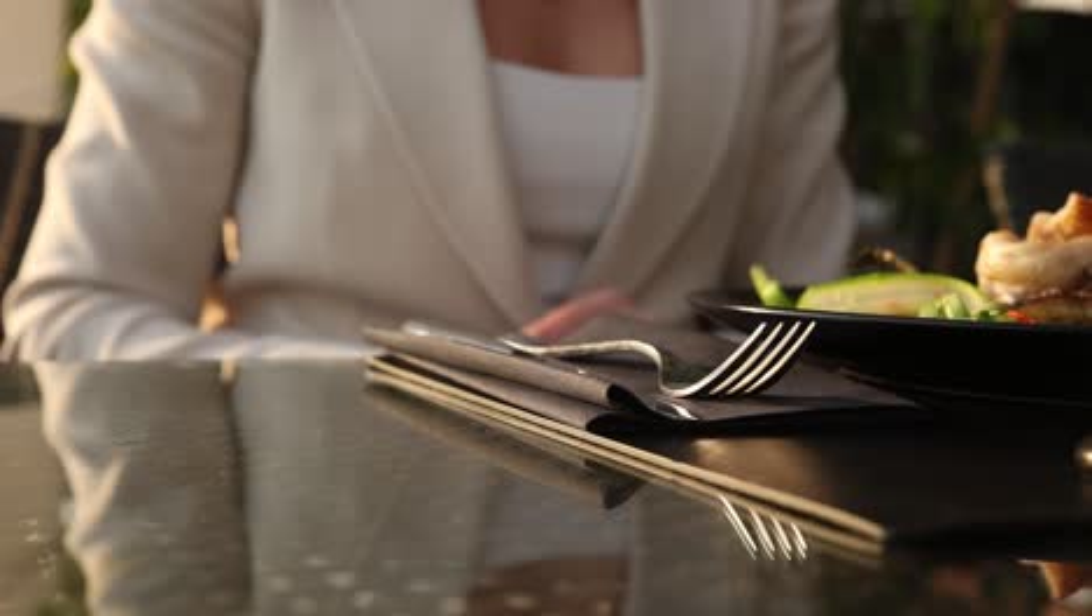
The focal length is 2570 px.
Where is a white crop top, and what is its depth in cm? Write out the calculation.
Pixel: (565, 162)
Opposite edges: (561, 299), (565, 75)
Apparent span = √((565 - 561)² + (299 - 75)²) = 224 px
Physical span ≈ 17.0 cm
Depth = focal length × physical span / apparent span = 2570 × 17.0 / 224 = 195.0 cm
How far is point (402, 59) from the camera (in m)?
1.889
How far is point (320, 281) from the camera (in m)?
1.870
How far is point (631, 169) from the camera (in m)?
1.952
